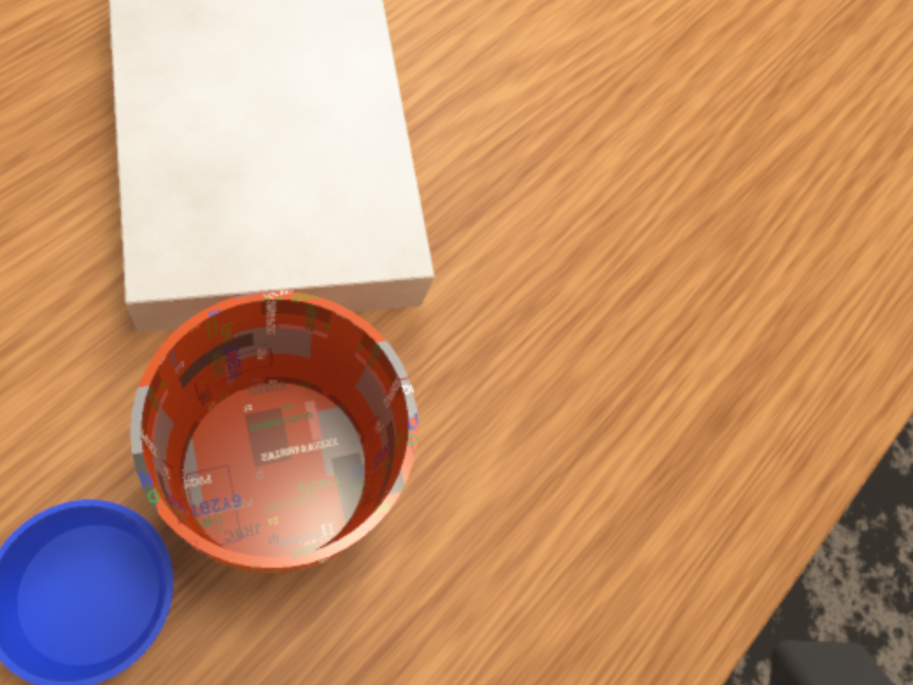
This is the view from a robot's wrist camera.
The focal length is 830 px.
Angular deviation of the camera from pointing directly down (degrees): 23
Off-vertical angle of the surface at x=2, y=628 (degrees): 13
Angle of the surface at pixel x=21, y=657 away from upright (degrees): 14
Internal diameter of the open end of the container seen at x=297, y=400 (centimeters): 9.9
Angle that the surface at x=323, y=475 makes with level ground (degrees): 0
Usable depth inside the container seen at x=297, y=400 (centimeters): 9.3
